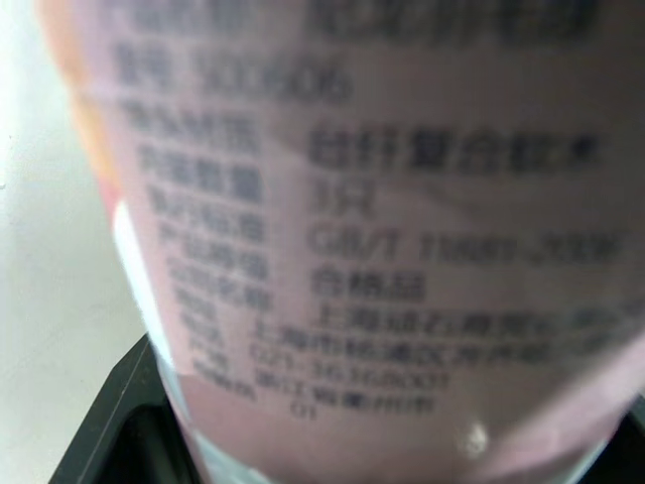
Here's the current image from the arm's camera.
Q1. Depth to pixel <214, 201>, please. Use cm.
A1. Approx. 5.2 centimetres.

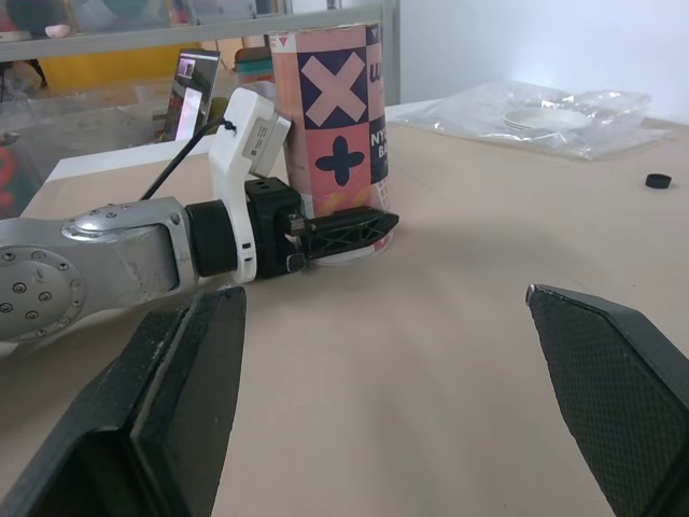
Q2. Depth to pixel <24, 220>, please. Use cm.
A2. Approx. 22.3 centimetres.

